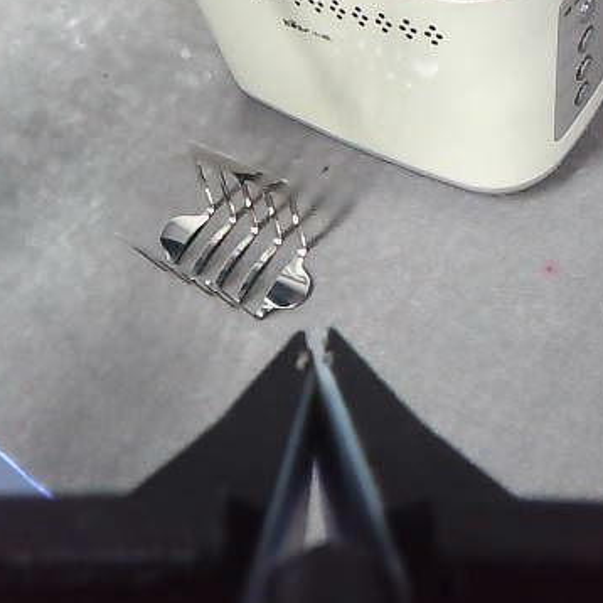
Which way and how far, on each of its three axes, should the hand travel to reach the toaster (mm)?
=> 50 mm to the right, 27 mm up, 246 mm forward
